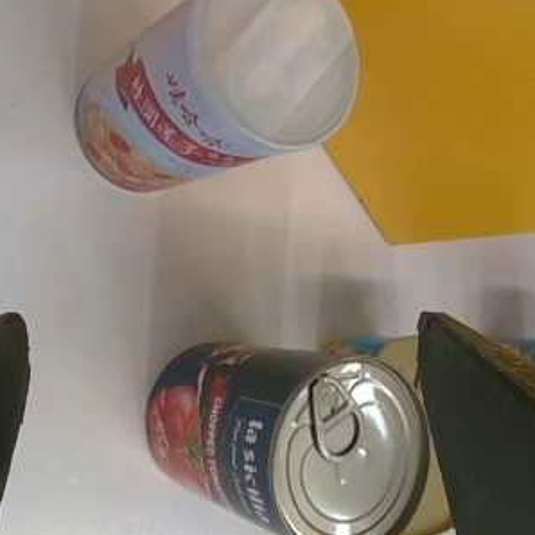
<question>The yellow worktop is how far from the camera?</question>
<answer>About 10.3 in.</answer>
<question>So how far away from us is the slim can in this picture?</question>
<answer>About 8.6 in.</answer>
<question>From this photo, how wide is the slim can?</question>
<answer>About 2.4 in.</answer>
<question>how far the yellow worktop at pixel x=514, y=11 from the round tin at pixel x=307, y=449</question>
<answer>About 7.1 in.</answer>
